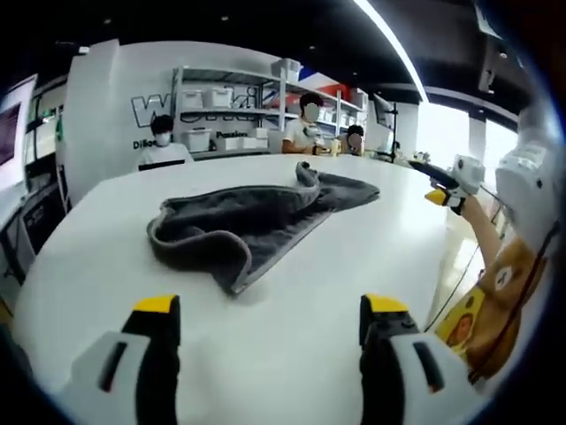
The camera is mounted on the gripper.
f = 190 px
Need depth of pixel (211,313) from the camera. 0.154 m
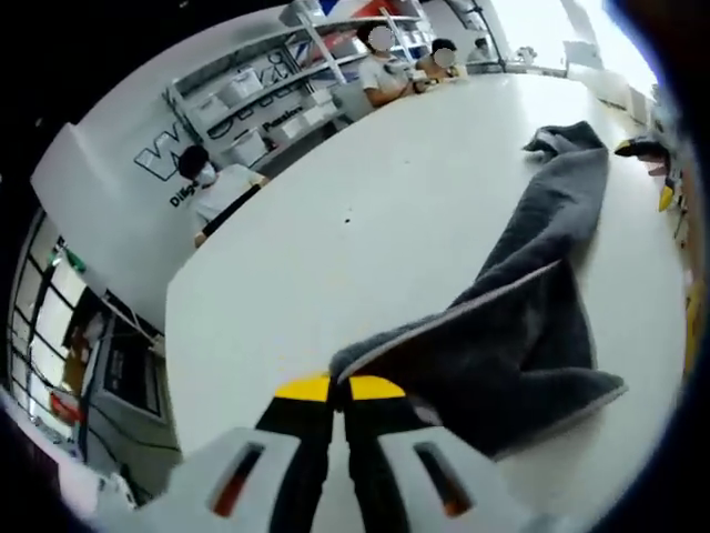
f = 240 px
Need depth of pixel (530,378) from the camera. 0.113 m
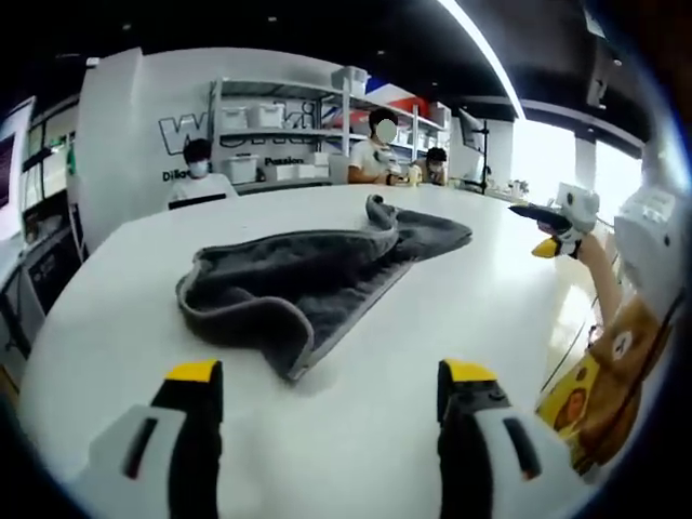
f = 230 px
Need depth of pixel (201,284) from the camera. 0.231 m
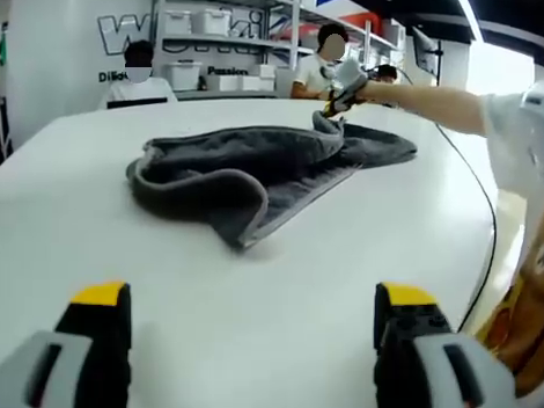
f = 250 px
Need depth of pixel (263,376) from the camera. 0.112 m
